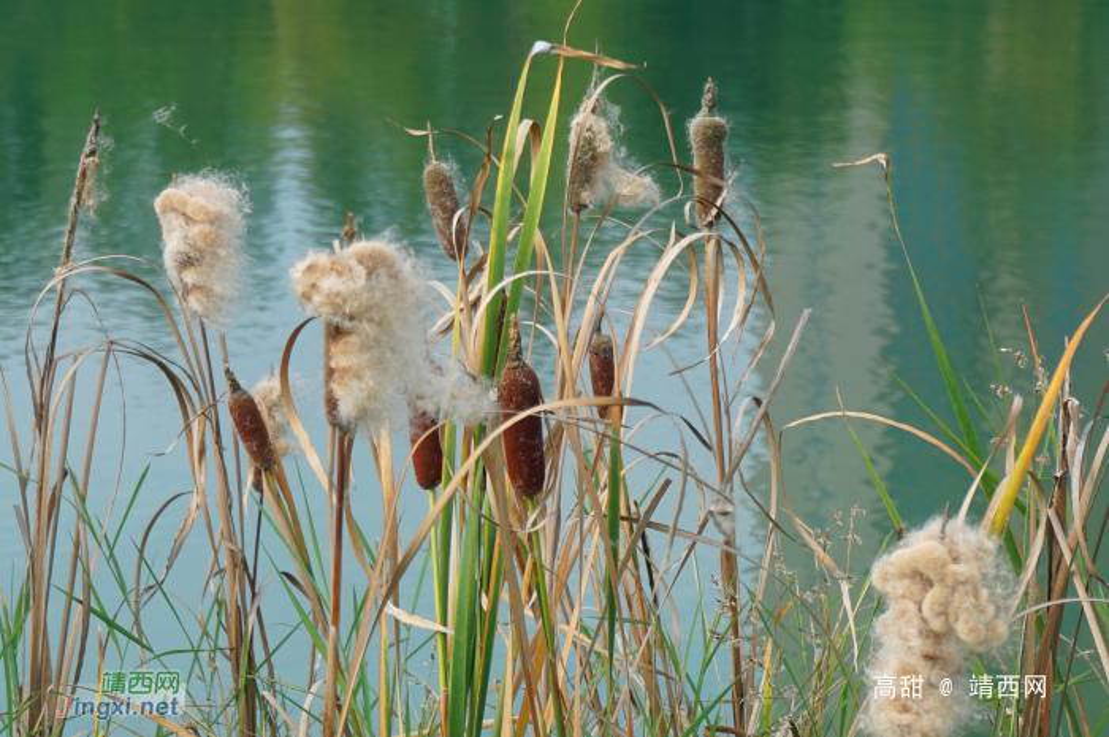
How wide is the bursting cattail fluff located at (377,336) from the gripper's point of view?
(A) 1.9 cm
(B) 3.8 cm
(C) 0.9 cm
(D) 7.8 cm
(D) 7.8 cm
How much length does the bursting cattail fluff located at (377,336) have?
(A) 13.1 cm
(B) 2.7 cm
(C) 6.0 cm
(A) 13.1 cm
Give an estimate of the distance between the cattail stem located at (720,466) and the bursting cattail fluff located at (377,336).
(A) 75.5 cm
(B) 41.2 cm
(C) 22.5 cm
(B) 41.2 cm
